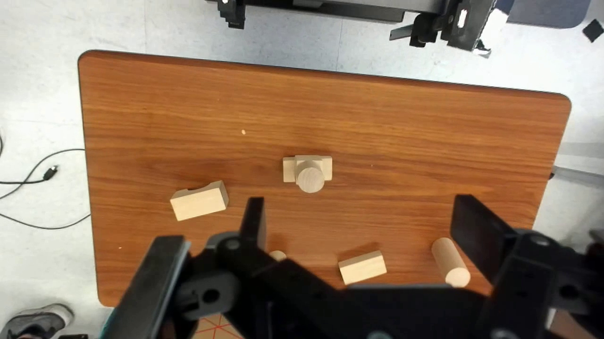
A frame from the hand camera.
Query: If the photo is rotated 90 degrees clockwise, which ends up farther right: the flat rectangular block seen at (363, 267) or the cylindrical block seen at (310, 179)?
Result: The cylindrical block.
Query: If I'm looking into the lens and want the arch block seen at (199, 201) moved next to the flat rectangular block seen at (363, 267), do I move it to my left or right?
Result: Left.
Query: If I tell a helper to swap the tall cylinder seen at (449, 261) with the cylindrical block seen at (310, 179), in which direction would they carry the tall cylinder seen at (449, 261) across the image, right or left?
Result: Left.
Query: To help a person at the camera spot the cylindrical block seen at (310, 179), should I tell them it's right or left of the arch block seen at (199, 201)?
Result: Right.
